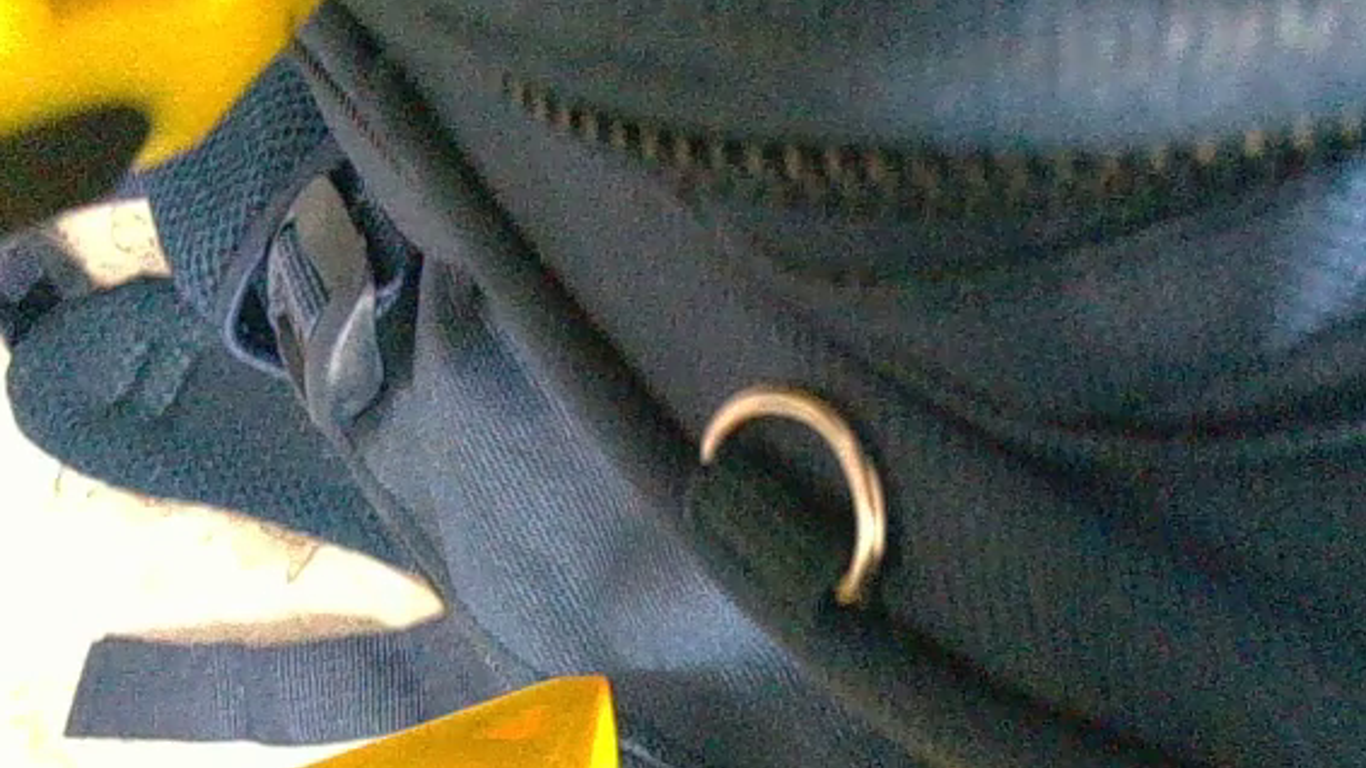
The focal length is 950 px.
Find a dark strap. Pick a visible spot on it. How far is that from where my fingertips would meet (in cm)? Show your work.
Where the fingertips would meet: at (786, 720), depth ~ 9.3 cm
Dark strap: at (382, 682), depth ~ 21.7 cm
Ahead = object depth - fingertip depth = 21.7 - 9.3 = 12.4 cm
Right of the fingertips ~ -9.2 cm
Down from the fingertips ~ 3.9 cm
Straight-line distance = sqrt(ahead**2 + right**2 + down**2) = sqrt(12.4**2 + (-9.2)**2 + 3.9**2) = 15.9 cm
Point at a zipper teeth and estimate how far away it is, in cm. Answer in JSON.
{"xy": [850, 179], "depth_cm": 6.7}
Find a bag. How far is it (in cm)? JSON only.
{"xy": [1075, 134], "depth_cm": 5.8}
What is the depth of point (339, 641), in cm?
22.4
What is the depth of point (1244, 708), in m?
0.062
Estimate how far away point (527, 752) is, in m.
0.075
